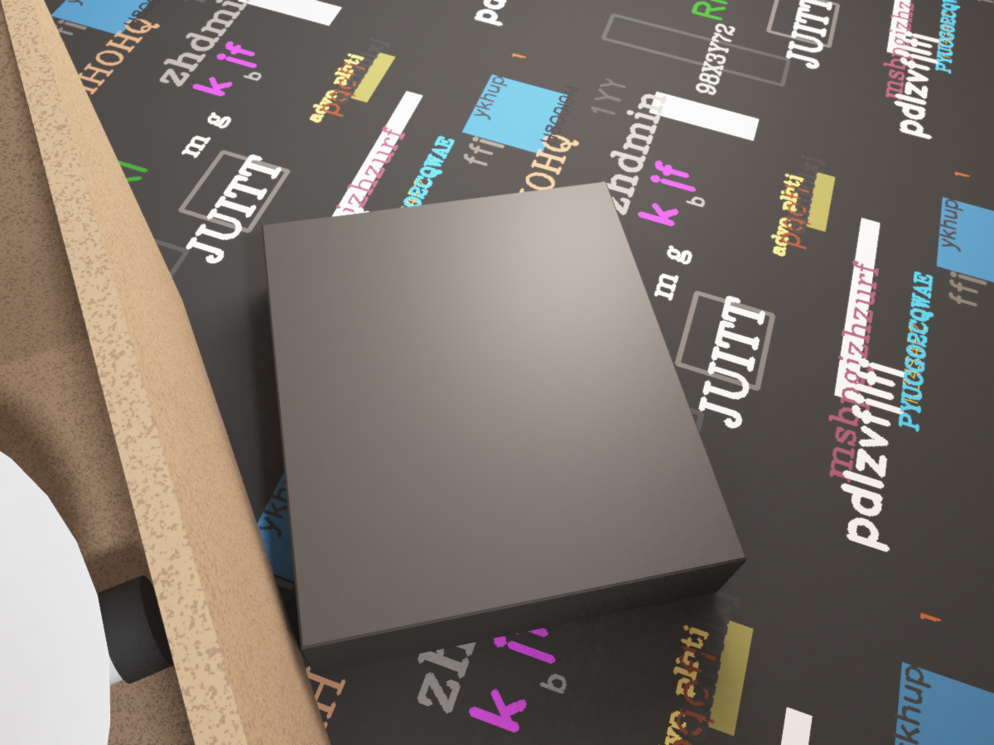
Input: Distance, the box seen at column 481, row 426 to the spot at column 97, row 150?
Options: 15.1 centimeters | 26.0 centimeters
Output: 15.1 centimeters
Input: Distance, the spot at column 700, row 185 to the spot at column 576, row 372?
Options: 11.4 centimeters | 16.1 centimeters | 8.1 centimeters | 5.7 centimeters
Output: 16.1 centimeters
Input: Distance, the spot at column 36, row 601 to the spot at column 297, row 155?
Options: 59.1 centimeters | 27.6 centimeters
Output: 27.6 centimeters
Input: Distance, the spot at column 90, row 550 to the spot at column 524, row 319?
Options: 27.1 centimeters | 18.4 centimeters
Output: 18.4 centimeters
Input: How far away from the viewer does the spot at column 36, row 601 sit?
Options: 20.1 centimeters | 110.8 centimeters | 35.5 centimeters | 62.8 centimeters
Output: 20.1 centimeters
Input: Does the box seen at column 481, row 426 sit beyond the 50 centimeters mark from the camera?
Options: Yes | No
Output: No
